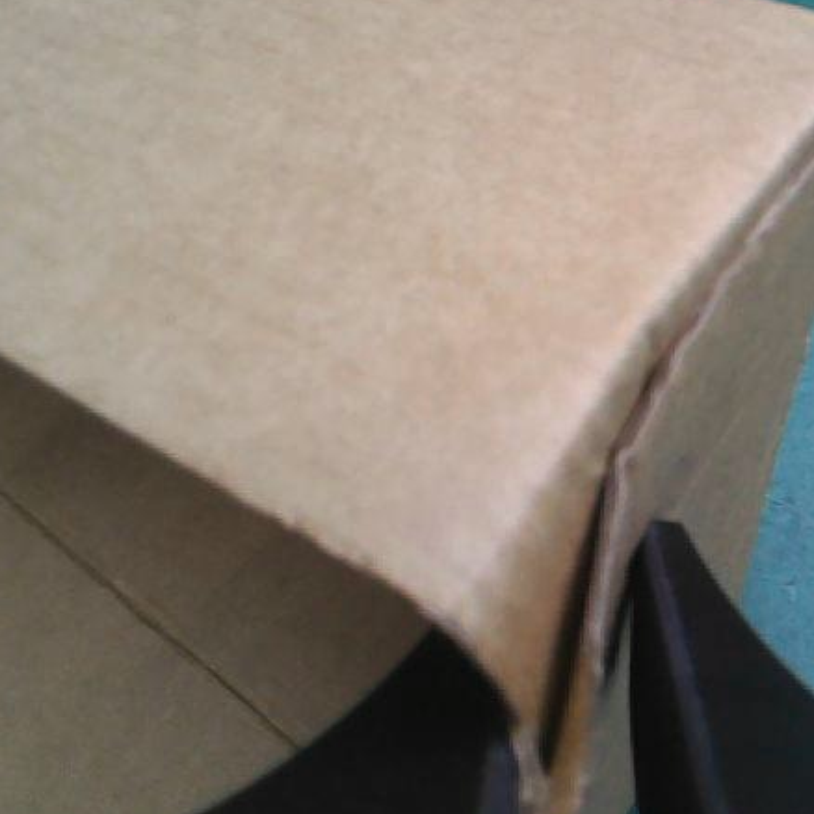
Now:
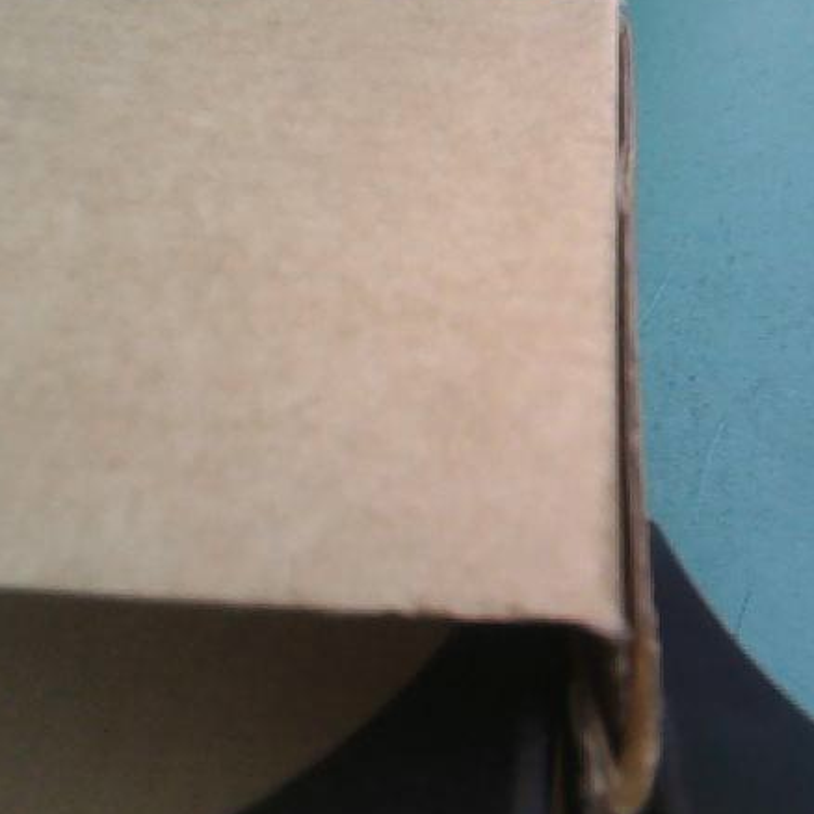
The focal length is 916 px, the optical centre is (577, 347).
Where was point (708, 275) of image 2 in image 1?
out of view
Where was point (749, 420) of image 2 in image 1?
out of view
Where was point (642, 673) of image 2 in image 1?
on the gripper
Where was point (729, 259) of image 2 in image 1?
out of view
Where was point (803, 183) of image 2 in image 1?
out of view
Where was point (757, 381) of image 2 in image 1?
out of view
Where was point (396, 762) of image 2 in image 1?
on the gripper
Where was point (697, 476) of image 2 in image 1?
out of view
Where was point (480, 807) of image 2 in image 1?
on the gripper
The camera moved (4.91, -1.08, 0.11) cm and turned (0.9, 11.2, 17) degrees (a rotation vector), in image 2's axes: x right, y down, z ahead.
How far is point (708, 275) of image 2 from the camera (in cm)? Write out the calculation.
Same point in image 1: out of view, so can't triangulate
Depth ≈ 30.2 cm
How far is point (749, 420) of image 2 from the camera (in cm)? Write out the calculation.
Same point in image 1: out of view, so can't triangulate
Depth ≈ 27.8 cm
